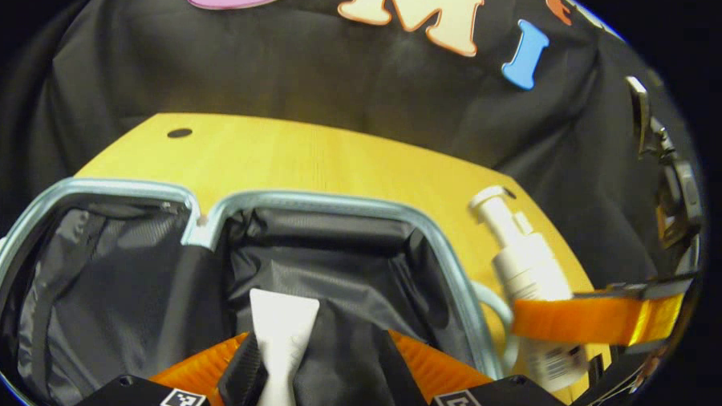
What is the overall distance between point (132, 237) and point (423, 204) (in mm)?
437

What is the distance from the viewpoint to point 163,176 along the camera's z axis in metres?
0.294

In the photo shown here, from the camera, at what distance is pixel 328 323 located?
0.666 feet

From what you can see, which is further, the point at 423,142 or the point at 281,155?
the point at 423,142

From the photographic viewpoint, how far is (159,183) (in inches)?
7.48

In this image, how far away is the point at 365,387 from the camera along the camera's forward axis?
0.518ft

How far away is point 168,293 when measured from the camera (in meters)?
0.118

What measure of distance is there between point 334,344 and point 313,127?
0.555 metres

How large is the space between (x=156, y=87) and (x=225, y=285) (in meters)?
0.605

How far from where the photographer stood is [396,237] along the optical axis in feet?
0.909

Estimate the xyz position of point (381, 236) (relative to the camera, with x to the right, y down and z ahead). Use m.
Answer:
(0.022, 0.040, 0.271)

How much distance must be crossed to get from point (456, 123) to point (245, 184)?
1.997ft

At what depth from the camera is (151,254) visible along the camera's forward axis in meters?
0.160

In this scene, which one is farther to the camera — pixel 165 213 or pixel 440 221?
pixel 440 221

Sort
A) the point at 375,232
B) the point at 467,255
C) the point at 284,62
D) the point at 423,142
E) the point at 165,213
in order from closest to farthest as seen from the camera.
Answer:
the point at 165,213
the point at 375,232
the point at 467,255
the point at 284,62
the point at 423,142

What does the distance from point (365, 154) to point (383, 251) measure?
12.95 inches

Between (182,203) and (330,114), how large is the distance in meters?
0.491

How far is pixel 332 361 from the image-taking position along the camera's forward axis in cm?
17.2

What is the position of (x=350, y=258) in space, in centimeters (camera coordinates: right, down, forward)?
(-1.0, 6.8, 27.1)

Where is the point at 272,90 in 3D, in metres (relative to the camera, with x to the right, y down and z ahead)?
(-0.195, -0.308, 0.527)

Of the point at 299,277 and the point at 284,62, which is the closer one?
the point at 299,277

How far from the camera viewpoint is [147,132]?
1.244 feet

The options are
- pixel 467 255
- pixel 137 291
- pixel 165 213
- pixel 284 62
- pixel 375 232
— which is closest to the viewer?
pixel 137 291
